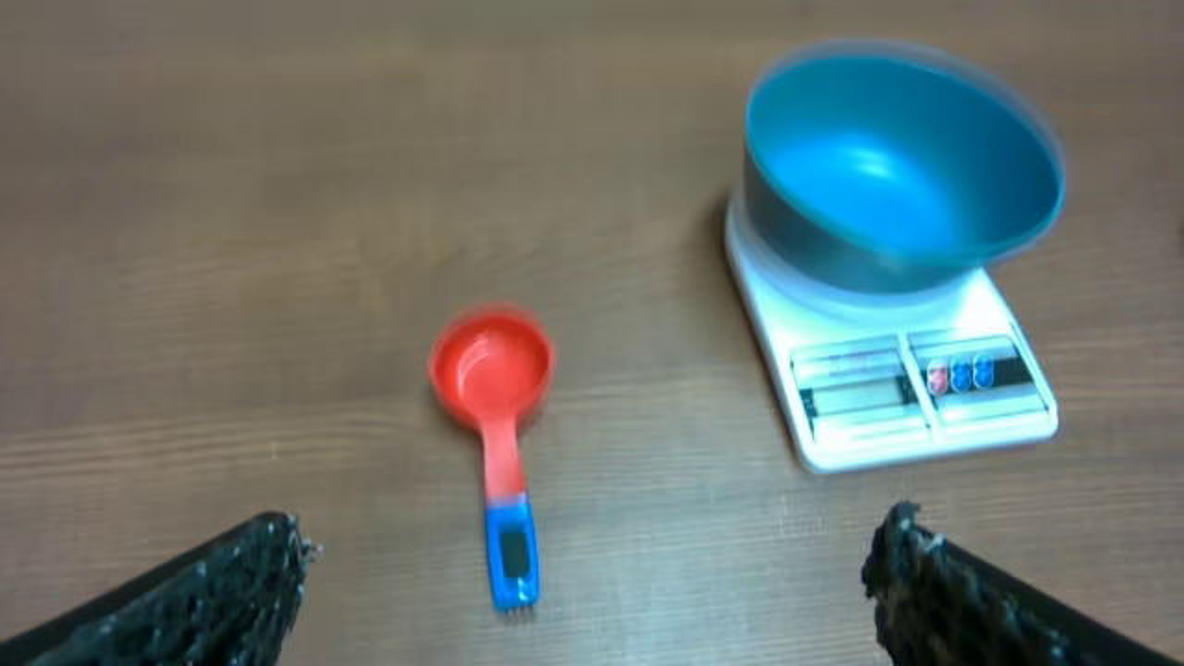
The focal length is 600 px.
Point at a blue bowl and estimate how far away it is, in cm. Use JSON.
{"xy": [907, 165], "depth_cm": 39.3}
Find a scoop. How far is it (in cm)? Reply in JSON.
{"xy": [491, 354], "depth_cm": 34.5}
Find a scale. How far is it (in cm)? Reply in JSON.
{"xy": [907, 372], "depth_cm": 33.9}
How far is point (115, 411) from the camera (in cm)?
32.8
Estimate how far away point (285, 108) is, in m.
0.478
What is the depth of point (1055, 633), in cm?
6.1
